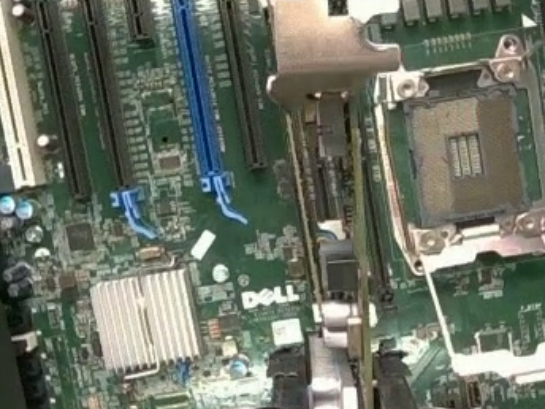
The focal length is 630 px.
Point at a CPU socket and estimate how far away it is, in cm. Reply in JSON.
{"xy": [461, 140], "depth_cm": 28.6}
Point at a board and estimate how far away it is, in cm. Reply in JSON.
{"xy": [156, 140], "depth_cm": 28.6}
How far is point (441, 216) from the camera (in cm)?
28.7
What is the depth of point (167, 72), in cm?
28.4
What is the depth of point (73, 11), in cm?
28.2
